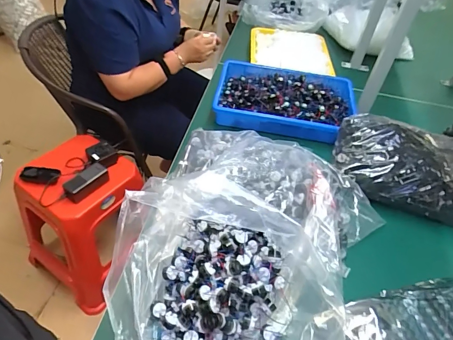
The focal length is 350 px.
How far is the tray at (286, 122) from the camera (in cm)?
95.5
